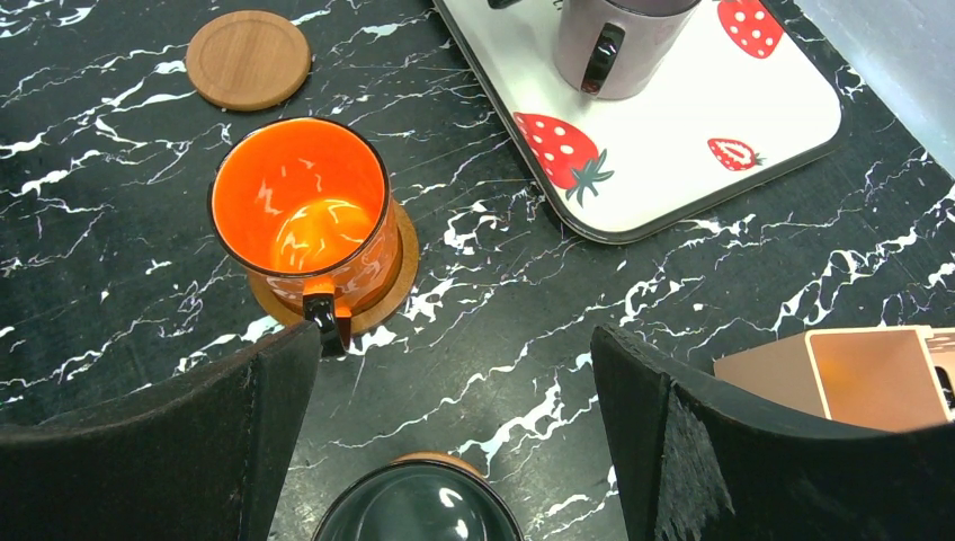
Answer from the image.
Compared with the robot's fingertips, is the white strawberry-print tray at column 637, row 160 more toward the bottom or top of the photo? The white strawberry-print tray at column 637, row 160 is closer to the top edge than the robot's fingertips.
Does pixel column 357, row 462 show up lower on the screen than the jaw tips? Yes.
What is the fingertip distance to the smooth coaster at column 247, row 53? Approximately 13.0in.
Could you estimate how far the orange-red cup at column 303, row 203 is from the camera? 12.1in or so.
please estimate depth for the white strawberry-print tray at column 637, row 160 Roughly 14.4in from the viewpoint.
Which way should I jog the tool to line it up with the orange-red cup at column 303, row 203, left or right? Confirmed: left.
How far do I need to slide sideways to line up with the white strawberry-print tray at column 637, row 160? Around 5.1in right.
